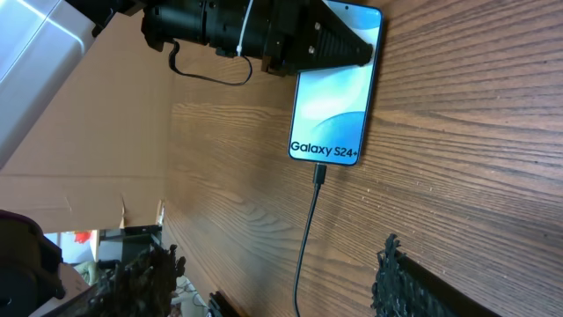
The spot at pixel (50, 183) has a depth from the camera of 70 centimetres.
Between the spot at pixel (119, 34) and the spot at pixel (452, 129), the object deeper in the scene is the spot at pixel (119, 34).
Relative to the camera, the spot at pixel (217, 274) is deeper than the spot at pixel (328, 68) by 31 centimetres.
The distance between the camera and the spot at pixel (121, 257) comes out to 334 centimetres.
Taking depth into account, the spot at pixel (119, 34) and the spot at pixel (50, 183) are 42 centimetres apart.
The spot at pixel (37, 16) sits 18 centimetres from the camera.
